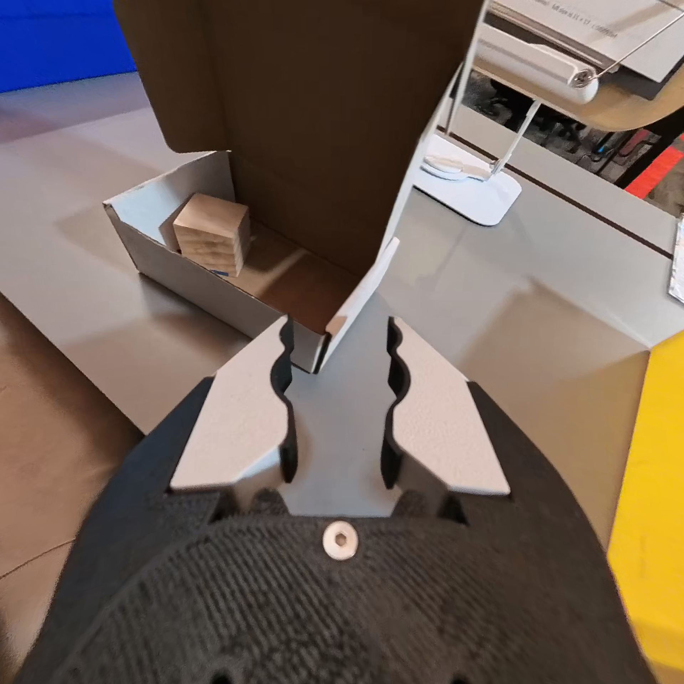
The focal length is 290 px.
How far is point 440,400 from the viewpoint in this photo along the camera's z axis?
3.30 inches

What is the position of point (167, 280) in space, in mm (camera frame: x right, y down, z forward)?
(-120, -42, 197)

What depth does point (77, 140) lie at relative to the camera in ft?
0.89

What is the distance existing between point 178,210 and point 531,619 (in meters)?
0.26

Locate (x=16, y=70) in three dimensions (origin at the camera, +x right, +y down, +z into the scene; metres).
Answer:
(-0.318, -0.265, 0.280)

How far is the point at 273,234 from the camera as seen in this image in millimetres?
259

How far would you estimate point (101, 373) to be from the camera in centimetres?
16.9

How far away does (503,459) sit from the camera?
0.07m

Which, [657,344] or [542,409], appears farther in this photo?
[657,344]

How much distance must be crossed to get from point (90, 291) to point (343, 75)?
20.6cm

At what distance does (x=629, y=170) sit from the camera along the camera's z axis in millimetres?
1466

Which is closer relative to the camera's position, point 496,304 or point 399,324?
point 399,324

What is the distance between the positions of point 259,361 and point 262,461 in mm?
40

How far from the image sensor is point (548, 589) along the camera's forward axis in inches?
1.76

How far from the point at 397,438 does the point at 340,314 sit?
0.10 metres

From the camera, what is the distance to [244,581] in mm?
45

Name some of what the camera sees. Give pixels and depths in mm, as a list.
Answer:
- open mailer box (192, 270): 174 mm

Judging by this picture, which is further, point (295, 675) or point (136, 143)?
point (136, 143)
